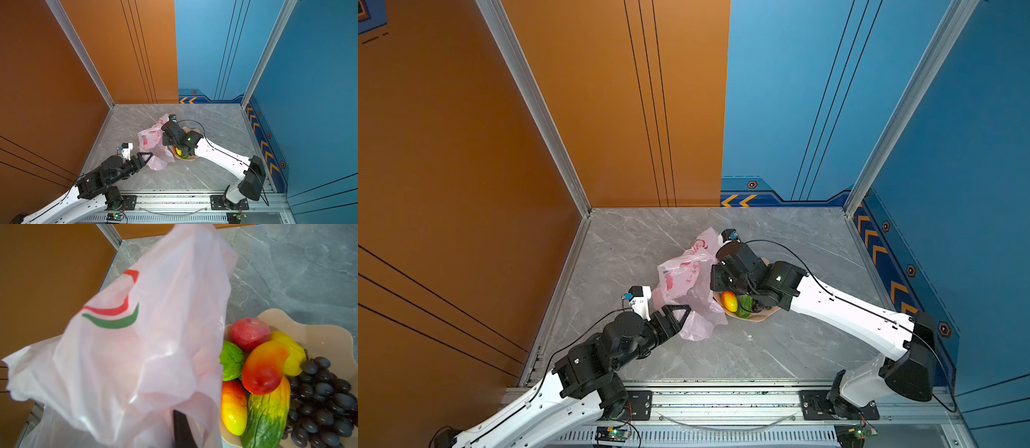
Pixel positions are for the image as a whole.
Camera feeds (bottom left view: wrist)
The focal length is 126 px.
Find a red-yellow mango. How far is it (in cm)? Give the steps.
Position in the image: (265, 367)
Edge pixels: (256, 394), (271, 340)
Span in the image = √((271 - 256)² + (394 - 340)²) = 56 px
Physical span ≈ 7.7 cm
Depth = focal length × physical span / span in the image = 126 × 7.7 / 56 = 17.3 cm
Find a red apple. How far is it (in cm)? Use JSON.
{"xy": [250, 335], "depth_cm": 21.2}
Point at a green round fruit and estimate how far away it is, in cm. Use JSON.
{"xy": [231, 365], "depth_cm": 20.3}
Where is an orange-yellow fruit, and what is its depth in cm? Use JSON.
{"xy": [233, 410], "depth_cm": 20.1}
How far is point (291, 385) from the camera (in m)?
0.204
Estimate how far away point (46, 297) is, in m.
0.450
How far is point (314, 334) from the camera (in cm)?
22.5
